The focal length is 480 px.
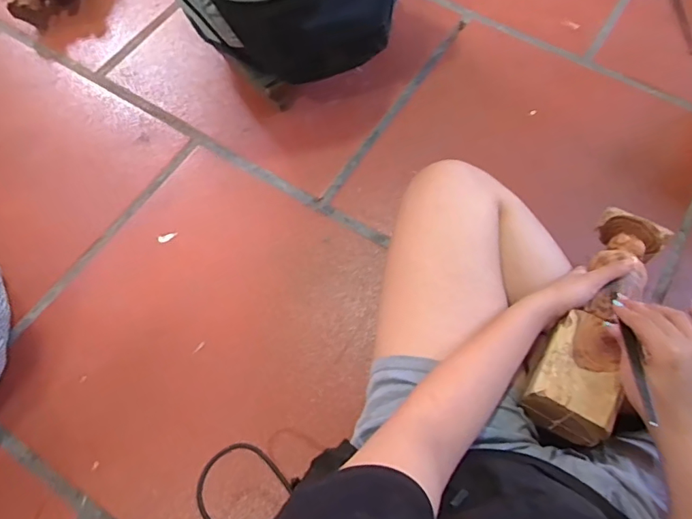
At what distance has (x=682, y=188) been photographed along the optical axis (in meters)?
0.764

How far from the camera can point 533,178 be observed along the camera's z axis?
2.572 ft

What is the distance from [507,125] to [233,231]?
0.500m

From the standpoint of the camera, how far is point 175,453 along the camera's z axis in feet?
2.138

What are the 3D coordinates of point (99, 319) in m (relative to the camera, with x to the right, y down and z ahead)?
(-0.357, 0.087, 0.726)

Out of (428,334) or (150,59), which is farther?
(150,59)

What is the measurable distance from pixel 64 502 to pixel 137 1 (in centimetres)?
93.8

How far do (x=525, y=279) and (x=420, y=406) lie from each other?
25.3 centimetres

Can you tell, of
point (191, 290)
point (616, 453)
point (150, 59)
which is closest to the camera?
point (616, 453)

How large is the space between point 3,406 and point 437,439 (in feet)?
2.024

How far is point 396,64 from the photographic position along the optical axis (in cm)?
88.3

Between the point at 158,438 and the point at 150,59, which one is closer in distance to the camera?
the point at 158,438

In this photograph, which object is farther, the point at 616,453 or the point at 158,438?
the point at 158,438

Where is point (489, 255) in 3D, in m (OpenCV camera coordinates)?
(0.178, -0.005, 0.581)

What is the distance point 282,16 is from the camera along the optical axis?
2.170 feet

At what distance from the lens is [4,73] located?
0.939 m

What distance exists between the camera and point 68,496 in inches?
25.13

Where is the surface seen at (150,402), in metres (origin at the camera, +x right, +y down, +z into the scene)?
(-0.264, 0.195, 0.676)

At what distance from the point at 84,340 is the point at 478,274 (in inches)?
22.12

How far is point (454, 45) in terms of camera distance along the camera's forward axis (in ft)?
2.969

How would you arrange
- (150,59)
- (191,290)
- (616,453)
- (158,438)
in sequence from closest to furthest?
1. (616,453)
2. (158,438)
3. (191,290)
4. (150,59)

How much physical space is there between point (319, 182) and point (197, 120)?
264 millimetres

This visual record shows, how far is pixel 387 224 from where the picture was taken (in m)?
0.756
